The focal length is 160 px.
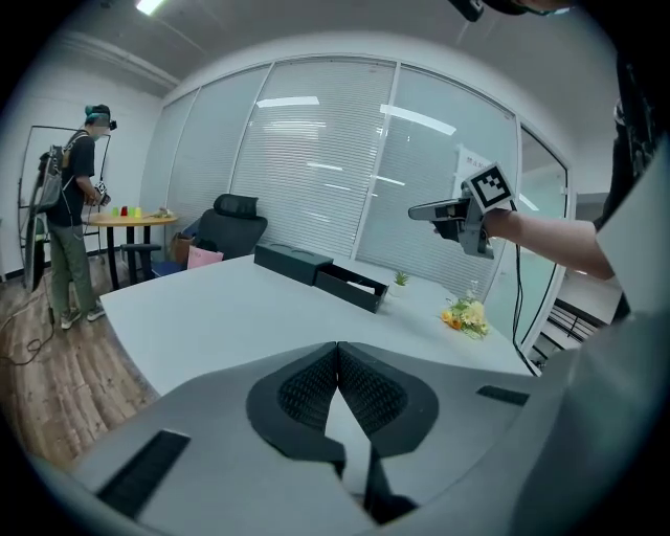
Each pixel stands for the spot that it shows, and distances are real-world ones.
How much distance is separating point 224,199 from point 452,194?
1.603 m

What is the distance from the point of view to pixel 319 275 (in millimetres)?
456

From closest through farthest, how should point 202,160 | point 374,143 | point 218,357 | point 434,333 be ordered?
point 218,357
point 434,333
point 374,143
point 202,160

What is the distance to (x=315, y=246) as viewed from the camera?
1.086 m

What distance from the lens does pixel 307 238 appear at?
1.083 meters

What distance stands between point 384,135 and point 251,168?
1007mm

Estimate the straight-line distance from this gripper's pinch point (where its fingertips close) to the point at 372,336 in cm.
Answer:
22.0

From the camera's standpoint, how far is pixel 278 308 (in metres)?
0.316

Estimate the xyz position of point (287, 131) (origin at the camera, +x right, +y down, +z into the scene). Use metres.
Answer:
(-0.356, -1.013, 0.944)

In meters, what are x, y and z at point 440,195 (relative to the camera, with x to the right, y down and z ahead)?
(0.707, -0.481, 0.899)

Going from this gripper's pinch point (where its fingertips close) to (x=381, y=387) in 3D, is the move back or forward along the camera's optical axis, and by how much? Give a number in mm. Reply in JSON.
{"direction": "back", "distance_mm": 46}

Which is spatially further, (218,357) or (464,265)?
(464,265)

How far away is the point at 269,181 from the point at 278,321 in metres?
1.128

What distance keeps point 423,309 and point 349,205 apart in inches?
30.56

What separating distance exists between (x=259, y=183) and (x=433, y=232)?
4.307ft

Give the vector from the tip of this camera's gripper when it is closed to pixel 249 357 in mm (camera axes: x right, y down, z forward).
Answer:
(-124, 70, 72)

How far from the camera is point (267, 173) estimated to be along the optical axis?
3.385ft

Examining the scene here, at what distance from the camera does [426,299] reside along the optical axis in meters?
0.588

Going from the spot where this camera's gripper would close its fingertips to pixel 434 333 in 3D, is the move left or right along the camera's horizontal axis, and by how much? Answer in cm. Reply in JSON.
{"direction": "right", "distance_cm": 25.0}

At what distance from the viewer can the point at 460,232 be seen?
24.6 centimetres

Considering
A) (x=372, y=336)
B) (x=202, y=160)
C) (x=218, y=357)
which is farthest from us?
(x=202, y=160)

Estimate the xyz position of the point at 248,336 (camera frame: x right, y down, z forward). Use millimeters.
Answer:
(-134, 109, 217)

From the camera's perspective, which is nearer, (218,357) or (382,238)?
(218,357)

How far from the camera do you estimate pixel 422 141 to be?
83.5 centimetres

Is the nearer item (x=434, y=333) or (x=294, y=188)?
(x=434, y=333)

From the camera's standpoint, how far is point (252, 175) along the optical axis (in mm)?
1051

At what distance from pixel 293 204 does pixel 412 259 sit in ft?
2.980
